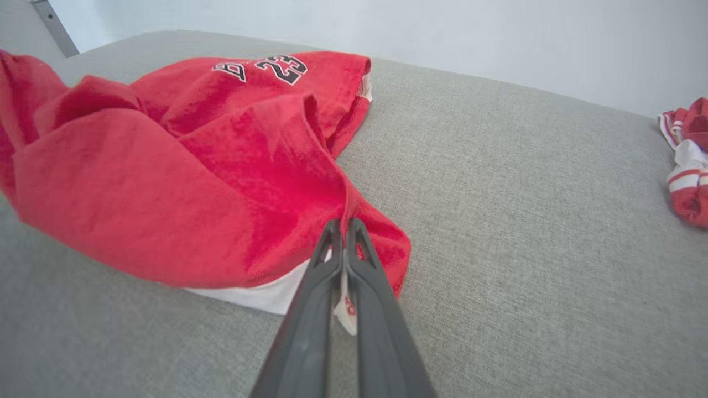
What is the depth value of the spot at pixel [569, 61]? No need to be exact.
From the viewpoint of this photo, the spot at pixel [569, 61] is 42 centimetres away.
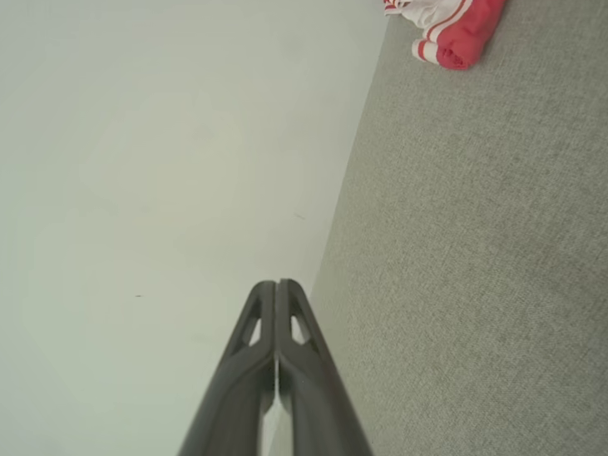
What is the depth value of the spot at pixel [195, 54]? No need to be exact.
From the viewpoint of this photo, the spot at pixel [195, 54] is 58 centimetres away.
